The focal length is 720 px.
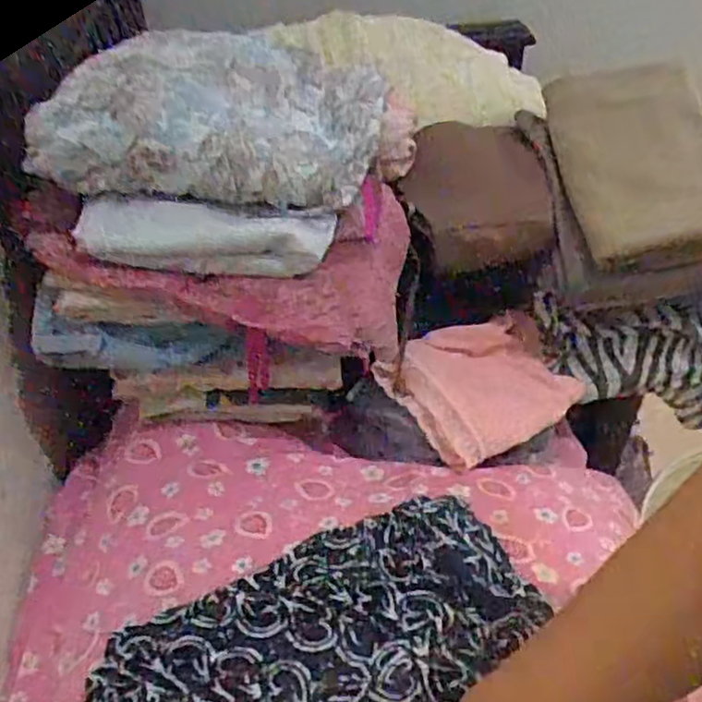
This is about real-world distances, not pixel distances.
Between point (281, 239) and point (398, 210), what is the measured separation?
0.12 m

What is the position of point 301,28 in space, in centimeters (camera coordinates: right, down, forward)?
(-5.6, -36.5, 81.3)

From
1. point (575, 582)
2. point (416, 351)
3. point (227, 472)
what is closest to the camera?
point (575, 582)

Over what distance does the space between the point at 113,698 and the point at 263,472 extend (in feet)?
0.64

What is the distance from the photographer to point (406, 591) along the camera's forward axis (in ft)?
1.47

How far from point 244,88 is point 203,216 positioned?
0.12m

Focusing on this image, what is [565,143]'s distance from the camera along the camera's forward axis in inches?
23.66

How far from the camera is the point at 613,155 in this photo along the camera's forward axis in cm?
61.0

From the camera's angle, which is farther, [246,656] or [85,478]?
[85,478]

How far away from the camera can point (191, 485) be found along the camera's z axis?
56.5 cm

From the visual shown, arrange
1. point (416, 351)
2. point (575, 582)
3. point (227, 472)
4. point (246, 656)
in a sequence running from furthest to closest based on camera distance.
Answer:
1. point (416, 351)
2. point (227, 472)
3. point (575, 582)
4. point (246, 656)

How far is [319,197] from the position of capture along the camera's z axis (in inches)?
21.02

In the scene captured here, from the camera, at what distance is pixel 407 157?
2.062 ft

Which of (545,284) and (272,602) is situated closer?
(272,602)

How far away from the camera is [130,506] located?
1.868 feet

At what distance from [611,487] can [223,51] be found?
50.9cm

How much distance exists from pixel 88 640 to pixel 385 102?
48.1 cm

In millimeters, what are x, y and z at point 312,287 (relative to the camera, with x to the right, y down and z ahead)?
(-29, -48, 541)

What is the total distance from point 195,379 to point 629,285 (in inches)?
14.95

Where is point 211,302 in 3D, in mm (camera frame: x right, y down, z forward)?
(-103, -36, 529)

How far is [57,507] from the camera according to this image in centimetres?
65.8

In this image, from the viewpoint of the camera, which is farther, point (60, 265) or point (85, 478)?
point (85, 478)

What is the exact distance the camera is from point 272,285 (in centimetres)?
53.7
